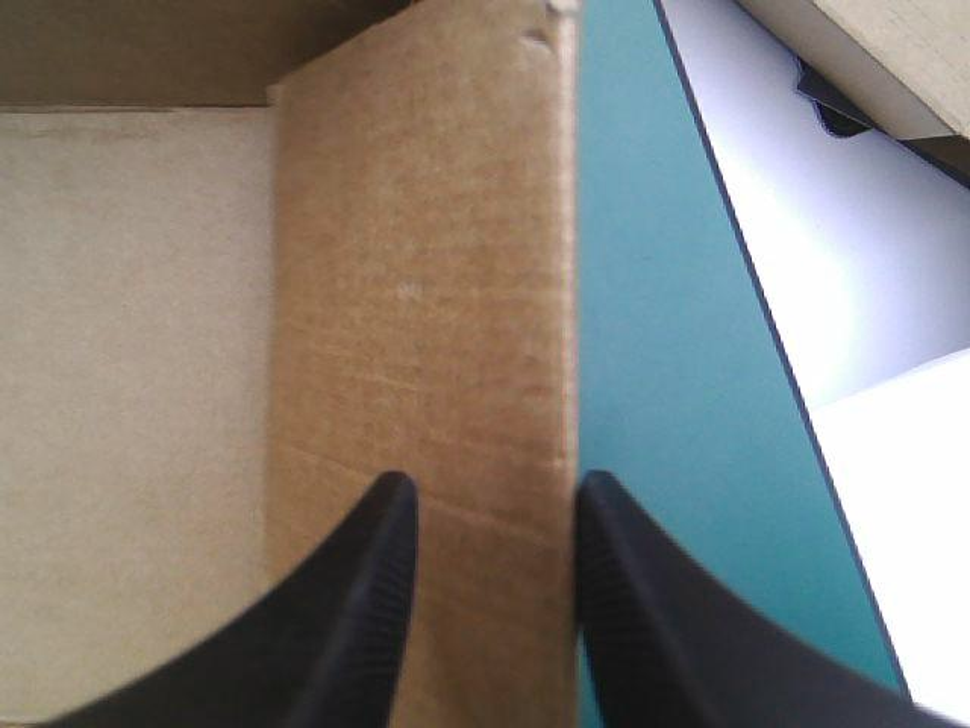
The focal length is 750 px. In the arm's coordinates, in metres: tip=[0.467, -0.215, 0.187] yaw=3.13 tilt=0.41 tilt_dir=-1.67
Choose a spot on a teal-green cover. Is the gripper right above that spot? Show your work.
Teal-green cover: at (688, 401)
Spot straight below the gripper: (462, 413)
Error right in the picture ≈ 0.065 m
Error up in the picture ≈ 0.017 m
Picture right, in the arm's axes = (cos(yaw), sin(yaw)) = (cos(3.13), sin(3.13)) = (-1.000, 0.012)
Picture up, in the arm's axes = (-sin(yaw), cos(yaw)) = (-0.012, -1.000)
Move = error right × picture right + error up × picture up = 0.065 × (-1.000, 0.012) + 0.017 × (-0.012, -1.000) = (-0.065, -0.016) m
Goal = tip + move = (0.467, -0.215) + (-0.065, -0.016) = (0.402, -0.231) m
Length of the move = √((-0.065)² + (-0.016)²) = 0.067 m
Lined up (within 0.02 m)? 0.067 ≥ 0.02, so no
